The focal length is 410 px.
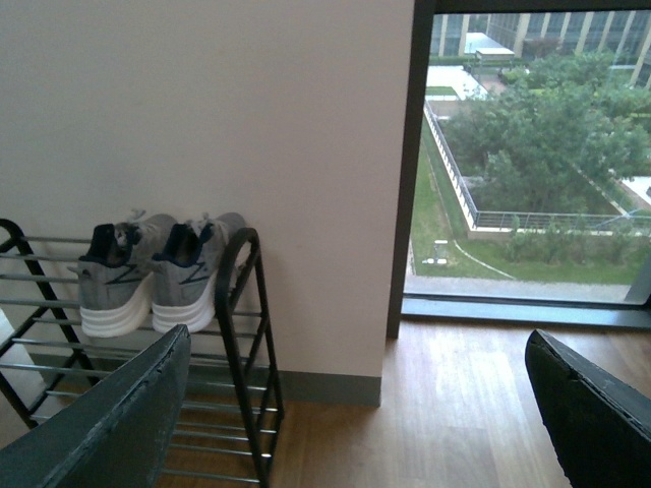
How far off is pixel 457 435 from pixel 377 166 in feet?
2.286

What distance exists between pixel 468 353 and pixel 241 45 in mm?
1004

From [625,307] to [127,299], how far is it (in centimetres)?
140.0

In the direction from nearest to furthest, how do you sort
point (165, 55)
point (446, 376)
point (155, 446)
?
point (155, 446), point (165, 55), point (446, 376)

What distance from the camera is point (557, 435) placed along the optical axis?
0.087 m

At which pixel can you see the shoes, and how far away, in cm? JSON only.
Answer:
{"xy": [113, 280], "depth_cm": 55.4}

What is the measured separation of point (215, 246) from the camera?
1.965ft

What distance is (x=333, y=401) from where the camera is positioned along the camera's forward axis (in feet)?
3.113

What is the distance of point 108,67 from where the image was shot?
0.568 meters

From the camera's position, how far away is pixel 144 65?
22.17 inches

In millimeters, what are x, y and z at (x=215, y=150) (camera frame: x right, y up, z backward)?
(-169, 150, -618)

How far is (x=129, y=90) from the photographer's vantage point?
1.915ft

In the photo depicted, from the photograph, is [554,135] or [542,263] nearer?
[554,135]

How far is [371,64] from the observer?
1.770ft

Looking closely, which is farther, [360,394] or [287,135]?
[360,394]

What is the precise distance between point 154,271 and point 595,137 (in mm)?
1002

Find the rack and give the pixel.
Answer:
[249,306]

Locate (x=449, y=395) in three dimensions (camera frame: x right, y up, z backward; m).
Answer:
(0.319, -0.381, -1.043)

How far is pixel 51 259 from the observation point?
709mm
